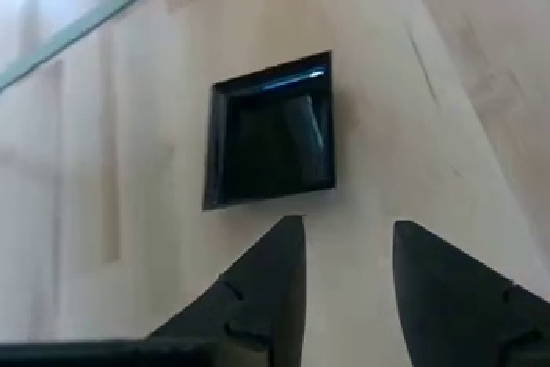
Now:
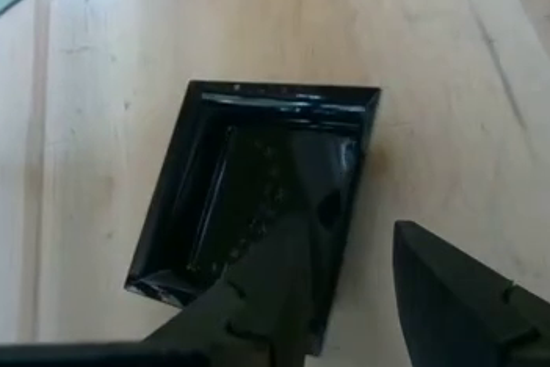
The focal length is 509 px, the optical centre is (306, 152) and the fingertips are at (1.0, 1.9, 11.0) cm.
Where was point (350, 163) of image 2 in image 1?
[324, 116]
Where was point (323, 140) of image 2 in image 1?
[302, 101]
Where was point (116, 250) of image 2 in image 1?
[180, 195]
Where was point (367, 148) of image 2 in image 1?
[332, 101]
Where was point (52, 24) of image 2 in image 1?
[116, 51]
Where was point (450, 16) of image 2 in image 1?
[393, 30]
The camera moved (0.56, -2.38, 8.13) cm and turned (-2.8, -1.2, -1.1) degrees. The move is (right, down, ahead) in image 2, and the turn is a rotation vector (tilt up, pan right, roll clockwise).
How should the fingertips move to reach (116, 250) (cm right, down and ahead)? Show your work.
In image 1: (180, 195)
Lens distortion: small
Corrected for the turn = (180, 195) rotated by (2.8, 1.2, 1.1) degrees = (191, 168)
Shift in y = 168 - 250 = -82 px
Pixels from centre = 168 - 152 = 16 px
Depth = (focal length * move down - pixels from centre * move ahead) / shift = (509 * (-2.38) - 16 * 8.13) / (-82) = (-1211.42 - 130.08) / (-82) = -1341.5 / (-82) = 16.4 cm
Right of the camera = (x - centre x) * depth / focal length = (116 - 306) * 16.4 / 509 = -6.1 cm
Down from the camera = (y - centre y) * depth / focal length = (250 - 152) * 16.4 / 509 = 3.2 cm
From the fingertips = (right, down, depth) - fingertips = (-6.1, 3.2, 16.4) - (1.0, 1.9, 11.0) = (-7.1, 1.3, 5.4) cm
Between the fingers? no
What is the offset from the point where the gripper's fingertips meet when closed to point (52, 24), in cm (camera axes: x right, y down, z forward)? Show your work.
In image 1: (116, 51)
Lens distortion: small
Corrected for the turn = (116, 51) rotated by (2.8, 1.2, 1.1) degrees = (128, 22)
Shift in x = 128 - 52 = 76 px
Pixels from centre = 128 - 306 = -178 px
Depth = (focal length * move right - pixels from centre * move ahead) / shift = (509 * 0.56 - (-178) * 8.13) / 76 = (285.04 - (-1447.14)) / 76 = 1732.18 / 76 = 22.8 cm
Right of the camera ~ -11.5 cm
Down from the camera ~ -5.8 cm
From the fingertips = (right, down, depth) - fingertips = (-11.5, -5.8, 22.8) - (1.0, 1.9, 11.0) = (-12.5, -7.7, 11.8) cm
Between the fingers? no
